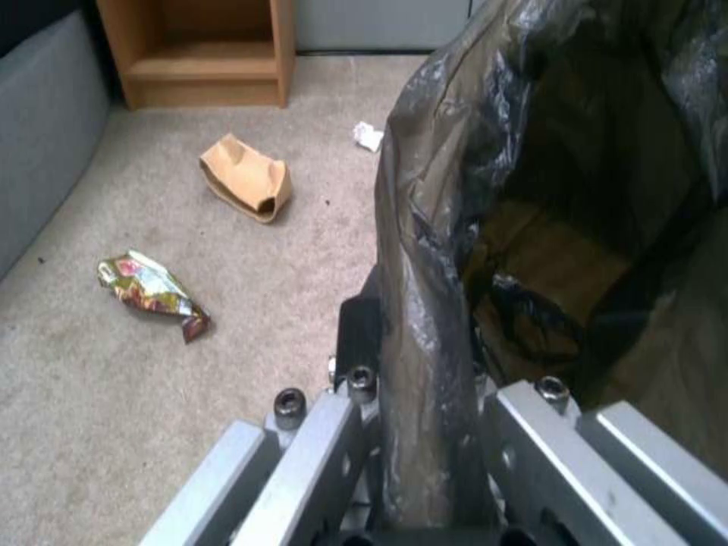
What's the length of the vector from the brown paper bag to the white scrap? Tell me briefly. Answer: About 11.3 inches apart.
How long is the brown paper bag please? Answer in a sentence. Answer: I'd guess 7.1 inches.
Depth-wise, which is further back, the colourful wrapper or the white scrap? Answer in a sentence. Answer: The white scrap lies farther out.
